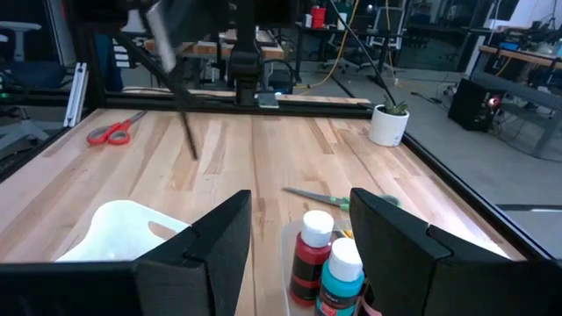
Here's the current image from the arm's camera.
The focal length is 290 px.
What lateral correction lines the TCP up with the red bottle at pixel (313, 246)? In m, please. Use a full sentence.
The lateral offset of the red bottle at pixel (313, 246) from the gripper fingertips is 0.017m right.
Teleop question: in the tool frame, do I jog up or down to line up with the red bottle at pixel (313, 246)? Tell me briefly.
Move down.
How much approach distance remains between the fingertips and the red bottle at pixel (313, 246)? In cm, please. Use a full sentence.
Counting only the direction the gripper points, the red bottle at pixel (313, 246) is ahead of the jaw tips by 10.7cm.
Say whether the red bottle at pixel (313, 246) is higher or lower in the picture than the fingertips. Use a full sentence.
The red bottle at pixel (313, 246) is lower in the picture.
